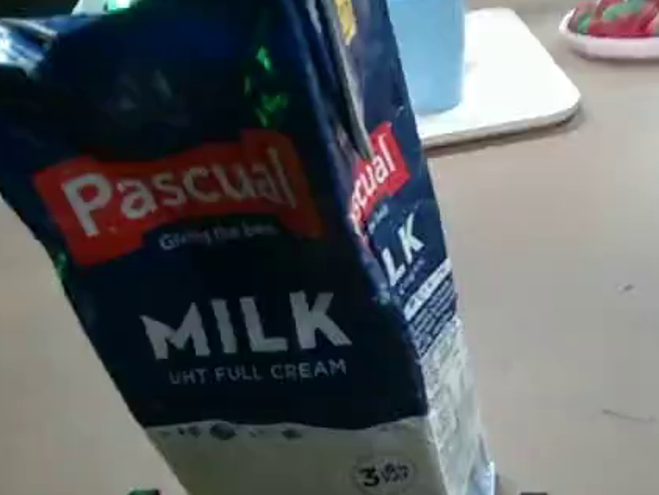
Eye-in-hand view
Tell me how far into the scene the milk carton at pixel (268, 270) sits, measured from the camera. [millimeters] 116 millimetres
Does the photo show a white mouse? No
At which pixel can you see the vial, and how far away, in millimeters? There isn't a vial in this view.
